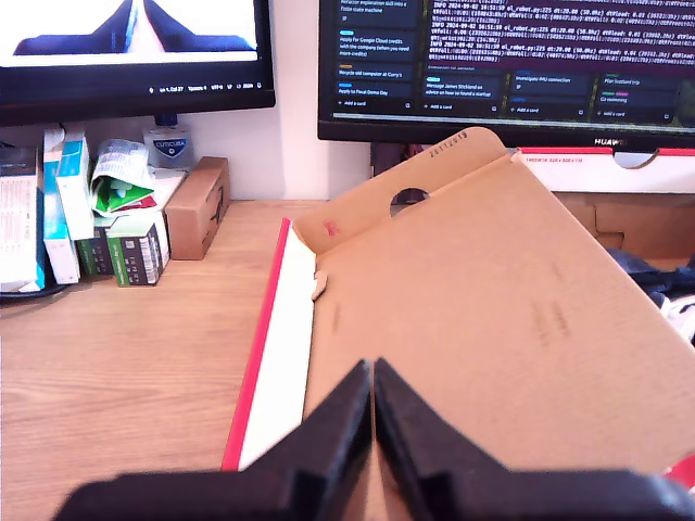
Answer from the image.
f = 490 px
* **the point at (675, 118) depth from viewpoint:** 0.455 m
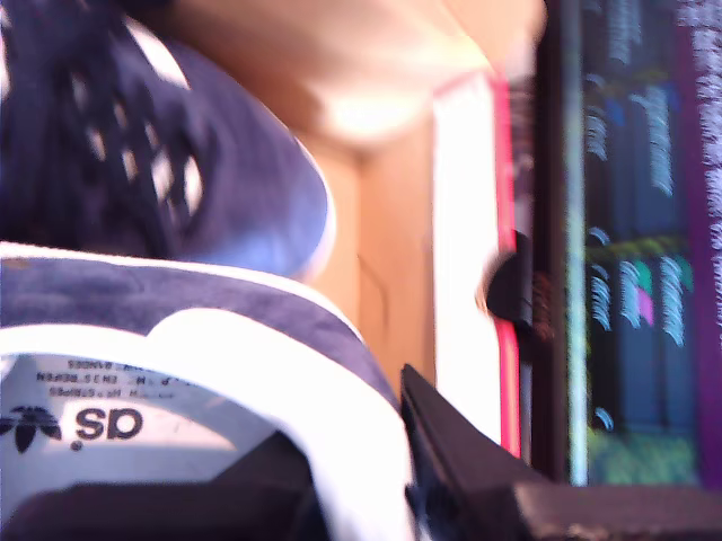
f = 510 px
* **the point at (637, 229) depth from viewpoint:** 0.233 m
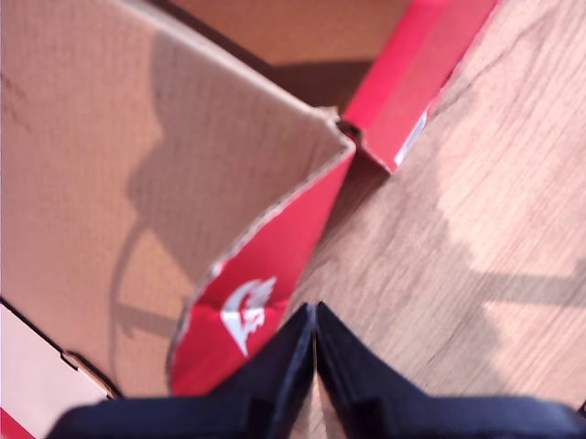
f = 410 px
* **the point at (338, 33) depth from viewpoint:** 0.195 m
